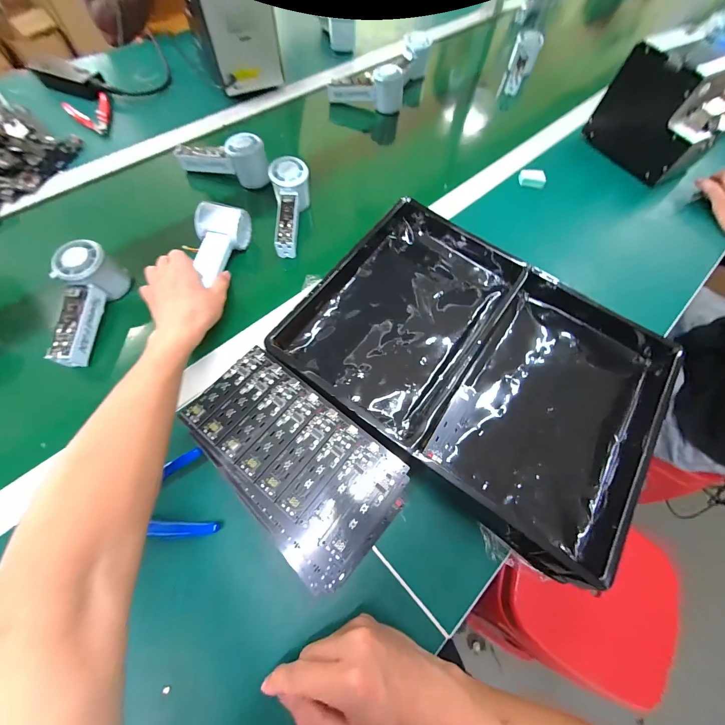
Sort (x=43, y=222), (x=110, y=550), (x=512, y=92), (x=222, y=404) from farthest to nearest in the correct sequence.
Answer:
(x=512, y=92) → (x=43, y=222) → (x=222, y=404) → (x=110, y=550)

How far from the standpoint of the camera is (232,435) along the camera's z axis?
0.285 meters

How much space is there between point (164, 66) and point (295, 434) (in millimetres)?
863

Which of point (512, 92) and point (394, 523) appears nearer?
point (394, 523)

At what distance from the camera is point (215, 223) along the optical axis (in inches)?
16.84

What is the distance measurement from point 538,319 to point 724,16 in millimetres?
1539

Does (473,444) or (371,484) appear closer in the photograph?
(371,484)

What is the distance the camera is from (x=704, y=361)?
0.553m

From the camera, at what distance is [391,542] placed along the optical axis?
1.019 ft

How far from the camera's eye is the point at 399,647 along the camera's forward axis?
0.815 ft

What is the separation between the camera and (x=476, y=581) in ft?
0.981

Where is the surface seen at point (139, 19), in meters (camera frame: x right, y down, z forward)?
(-0.517, -0.794, 0.719)

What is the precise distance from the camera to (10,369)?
0.440 metres

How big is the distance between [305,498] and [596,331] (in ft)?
1.243

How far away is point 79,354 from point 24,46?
8.520 ft

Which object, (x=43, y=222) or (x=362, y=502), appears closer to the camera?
(x=362, y=502)

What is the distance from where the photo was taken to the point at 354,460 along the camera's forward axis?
0.923 feet

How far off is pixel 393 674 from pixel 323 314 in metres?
0.324

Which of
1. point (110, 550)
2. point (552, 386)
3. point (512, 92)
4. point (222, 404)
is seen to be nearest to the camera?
point (110, 550)

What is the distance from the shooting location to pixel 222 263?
1.416 feet

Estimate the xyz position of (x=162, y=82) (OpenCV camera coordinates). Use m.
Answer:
(-0.422, -0.590, 0.655)

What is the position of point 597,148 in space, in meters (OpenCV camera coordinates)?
(0.469, -0.428, 0.621)

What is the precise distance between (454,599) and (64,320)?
520 millimetres
